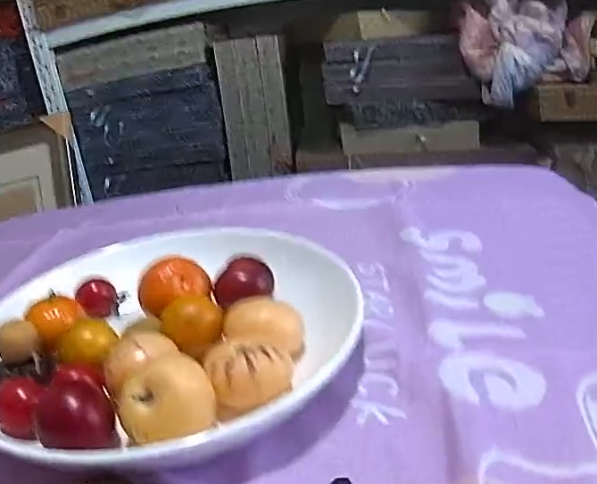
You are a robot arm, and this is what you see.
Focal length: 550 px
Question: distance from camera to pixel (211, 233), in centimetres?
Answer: around 42.9 centimetres

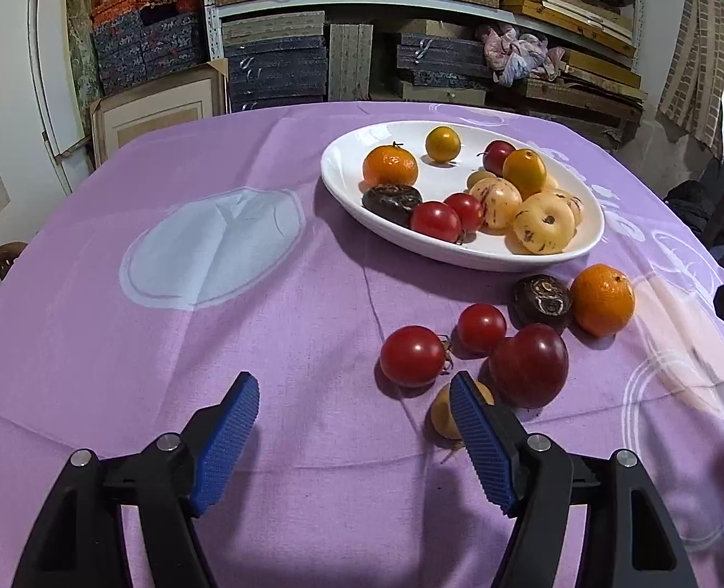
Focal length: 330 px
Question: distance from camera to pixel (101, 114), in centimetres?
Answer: around 88.0 centimetres

